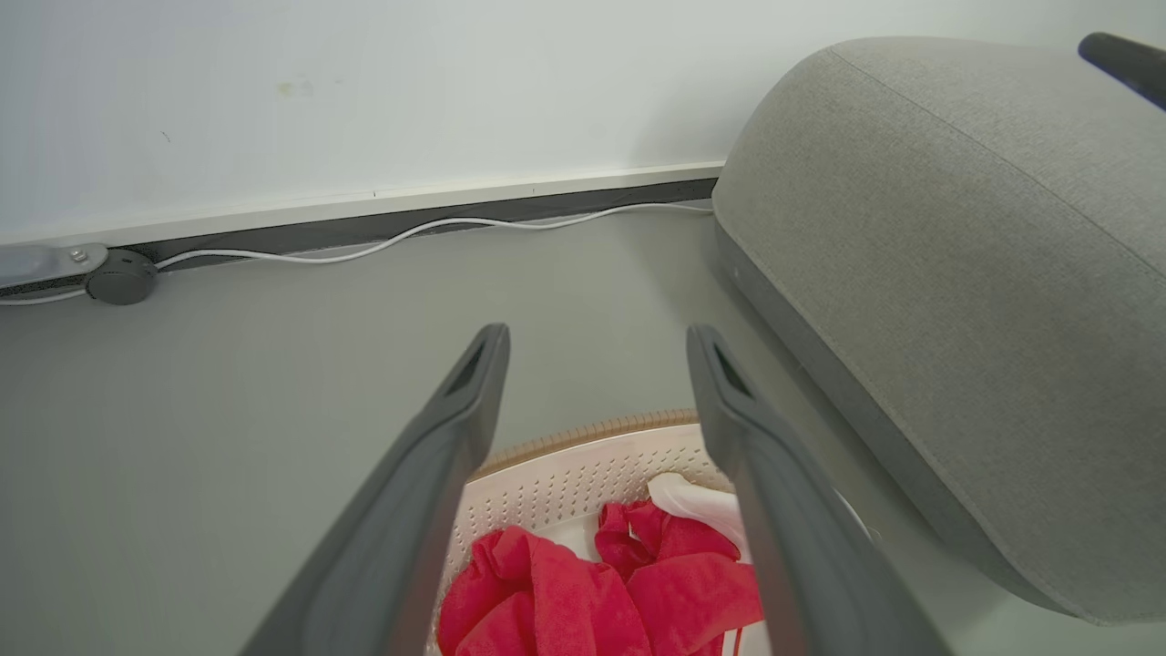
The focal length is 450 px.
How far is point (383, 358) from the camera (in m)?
0.477
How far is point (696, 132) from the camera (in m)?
0.656
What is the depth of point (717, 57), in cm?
56.1
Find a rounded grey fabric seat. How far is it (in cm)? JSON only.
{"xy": [956, 273], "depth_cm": 34.5}
